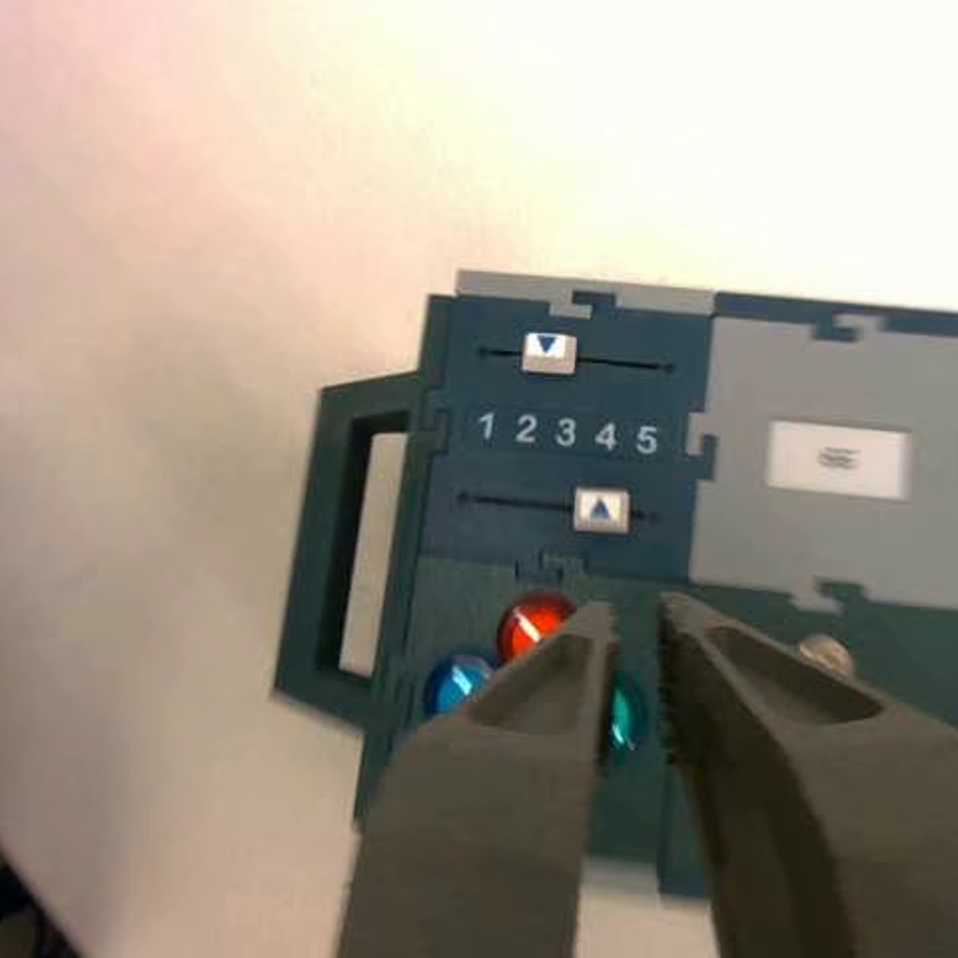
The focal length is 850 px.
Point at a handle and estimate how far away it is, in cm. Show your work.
Position in the image: (366, 408)
Endpoints: (320, 709), (369, 379)
Size in the image = sqrt((369 - 320)**2 + (709 - 379)**2) = 334 px
Actual size ~ 12.5 cm
Distance = focal length * actual size / size in the image = 850 * 12.5 / 334 = 31.8 cm
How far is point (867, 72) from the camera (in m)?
0.426
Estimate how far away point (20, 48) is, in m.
0.460
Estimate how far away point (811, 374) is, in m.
0.317
